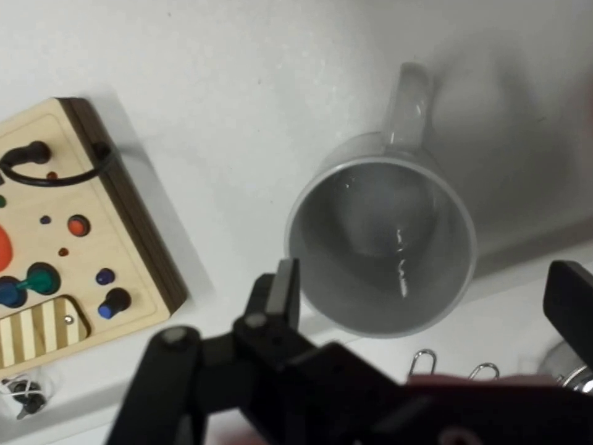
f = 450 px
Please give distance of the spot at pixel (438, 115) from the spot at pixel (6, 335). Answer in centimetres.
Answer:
31.2 centimetres
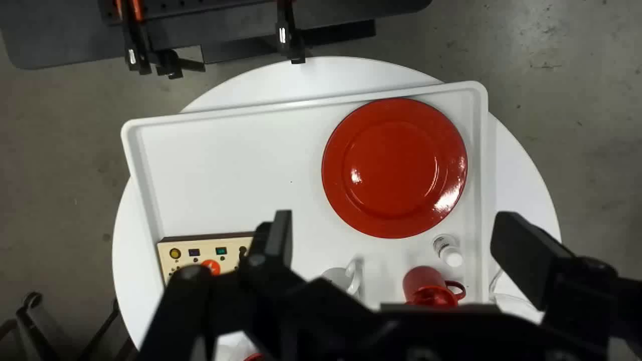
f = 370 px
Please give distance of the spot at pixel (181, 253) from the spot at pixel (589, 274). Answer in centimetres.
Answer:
72.3 centimetres
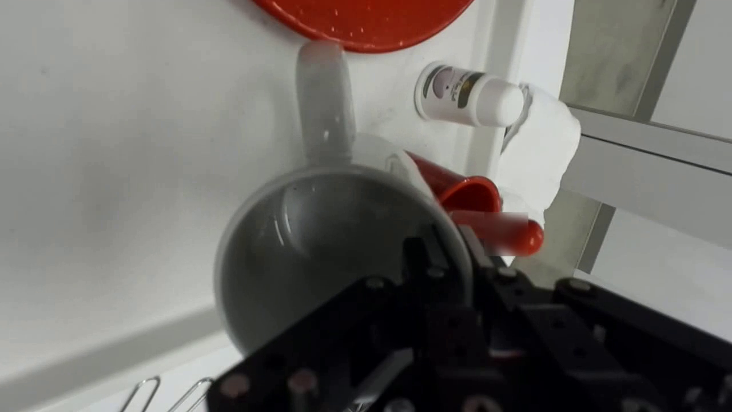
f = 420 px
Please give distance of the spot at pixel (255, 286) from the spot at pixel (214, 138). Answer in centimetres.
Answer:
10.4 centimetres
